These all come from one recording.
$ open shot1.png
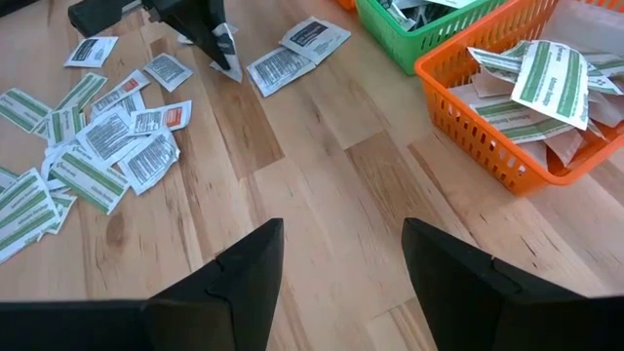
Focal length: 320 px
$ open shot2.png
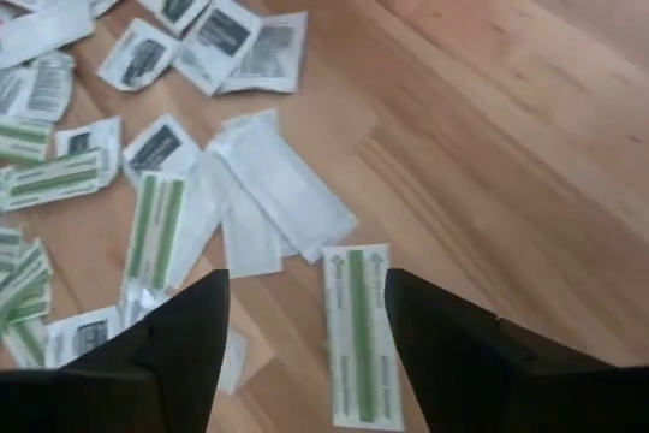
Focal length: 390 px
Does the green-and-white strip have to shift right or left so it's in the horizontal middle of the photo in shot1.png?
right
